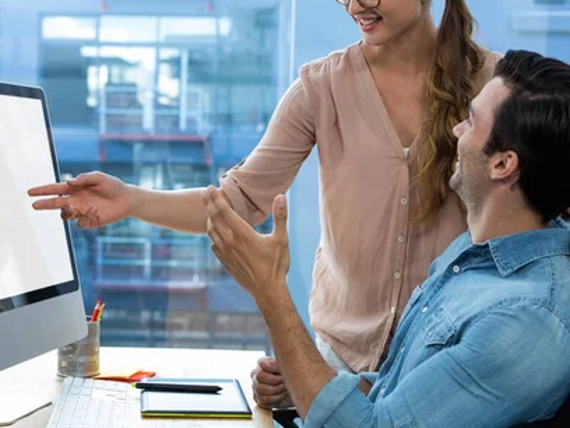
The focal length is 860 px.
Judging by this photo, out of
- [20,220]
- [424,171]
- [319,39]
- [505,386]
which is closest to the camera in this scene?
[505,386]

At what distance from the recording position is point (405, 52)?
1937mm

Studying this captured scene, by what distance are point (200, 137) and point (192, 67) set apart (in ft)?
0.88

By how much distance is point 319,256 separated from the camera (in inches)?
82.0

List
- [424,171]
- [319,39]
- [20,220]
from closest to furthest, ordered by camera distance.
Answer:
1. [20,220]
2. [424,171]
3. [319,39]

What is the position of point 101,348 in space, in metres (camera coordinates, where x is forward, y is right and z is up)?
(1.96, -0.42, -0.31)

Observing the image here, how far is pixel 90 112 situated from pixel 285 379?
2.19 m

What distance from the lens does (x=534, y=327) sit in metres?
1.21

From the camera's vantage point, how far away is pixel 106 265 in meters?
3.30

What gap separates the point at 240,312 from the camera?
3.33m

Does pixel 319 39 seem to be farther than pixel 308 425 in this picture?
Yes

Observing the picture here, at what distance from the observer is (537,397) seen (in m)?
1.19

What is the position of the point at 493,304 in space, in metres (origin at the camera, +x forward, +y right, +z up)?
(1.25, 0.30, -0.13)

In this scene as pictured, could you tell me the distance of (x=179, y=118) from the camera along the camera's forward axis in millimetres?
3272

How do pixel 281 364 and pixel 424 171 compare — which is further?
pixel 424 171

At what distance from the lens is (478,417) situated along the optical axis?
118cm

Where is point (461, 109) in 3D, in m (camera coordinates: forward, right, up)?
(1.84, 0.37, 0.22)

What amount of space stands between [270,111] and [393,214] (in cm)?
149

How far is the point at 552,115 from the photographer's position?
131 cm

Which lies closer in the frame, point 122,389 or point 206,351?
point 122,389

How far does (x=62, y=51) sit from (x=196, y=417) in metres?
2.12

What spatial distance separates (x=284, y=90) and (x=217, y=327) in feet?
3.10

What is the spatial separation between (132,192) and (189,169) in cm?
142
